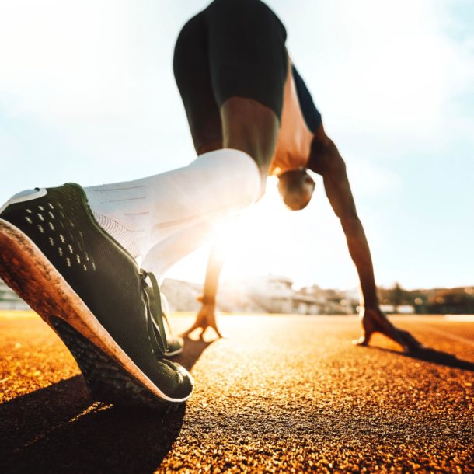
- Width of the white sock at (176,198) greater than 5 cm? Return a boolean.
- true
